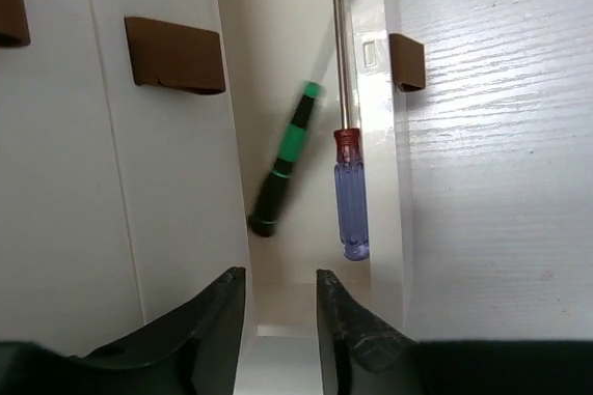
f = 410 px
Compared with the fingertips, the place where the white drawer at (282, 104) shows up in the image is higher.
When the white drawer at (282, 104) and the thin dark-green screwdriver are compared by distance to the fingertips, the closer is the thin dark-green screwdriver.
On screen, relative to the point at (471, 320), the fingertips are higher.
